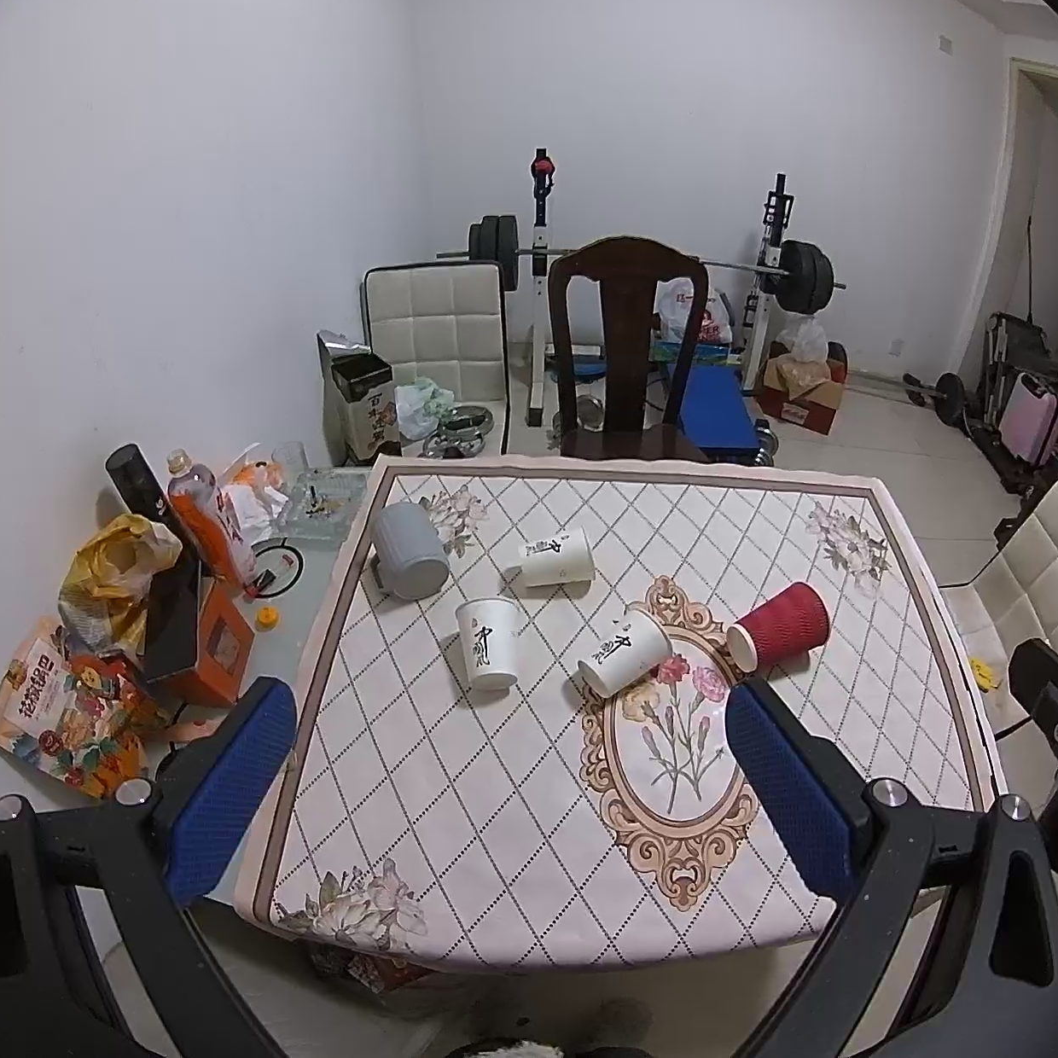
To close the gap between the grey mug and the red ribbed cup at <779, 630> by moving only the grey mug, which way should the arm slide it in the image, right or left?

right

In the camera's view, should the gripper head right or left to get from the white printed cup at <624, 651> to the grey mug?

left

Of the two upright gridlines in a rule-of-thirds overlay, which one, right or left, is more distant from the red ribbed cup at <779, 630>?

left

